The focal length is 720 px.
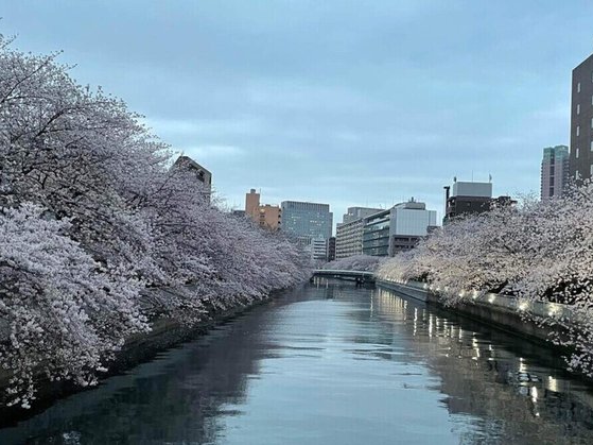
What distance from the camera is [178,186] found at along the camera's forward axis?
29204 millimetres

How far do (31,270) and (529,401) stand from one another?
1524 centimetres

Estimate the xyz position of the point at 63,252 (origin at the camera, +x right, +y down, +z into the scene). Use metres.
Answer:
(-3.90, 0.50, 12.28)

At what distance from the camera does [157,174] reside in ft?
93.7

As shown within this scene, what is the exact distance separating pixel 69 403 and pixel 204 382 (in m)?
4.67

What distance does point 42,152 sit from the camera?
1949 cm

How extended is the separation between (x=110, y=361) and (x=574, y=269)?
690 inches

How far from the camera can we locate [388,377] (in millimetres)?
24599

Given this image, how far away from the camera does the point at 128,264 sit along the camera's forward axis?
18.2 m

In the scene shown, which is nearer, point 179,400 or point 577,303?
point 179,400

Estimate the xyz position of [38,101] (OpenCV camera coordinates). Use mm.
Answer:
(-6669, -3136, 19029)

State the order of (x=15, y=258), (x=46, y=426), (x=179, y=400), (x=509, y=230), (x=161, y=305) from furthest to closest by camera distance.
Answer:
1. (x=509, y=230)
2. (x=161, y=305)
3. (x=179, y=400)
4. (x=46, y=426)
5. (x=15, y=258)

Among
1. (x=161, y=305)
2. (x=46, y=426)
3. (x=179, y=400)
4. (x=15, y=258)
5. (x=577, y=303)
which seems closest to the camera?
(x=15, y=258)

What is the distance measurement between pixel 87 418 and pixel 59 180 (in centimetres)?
646

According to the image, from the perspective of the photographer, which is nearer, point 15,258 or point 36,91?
point 15,258

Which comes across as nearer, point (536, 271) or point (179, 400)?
point (179, 400)

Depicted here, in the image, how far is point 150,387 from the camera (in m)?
22.0

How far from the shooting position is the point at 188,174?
35840 millimetres

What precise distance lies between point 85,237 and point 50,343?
323 inches

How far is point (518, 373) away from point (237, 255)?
63.9 feet

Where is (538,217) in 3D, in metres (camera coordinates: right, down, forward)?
(14.07, -0.31, 41.14)

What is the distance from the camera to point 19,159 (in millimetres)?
18529

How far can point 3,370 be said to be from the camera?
19.4 m
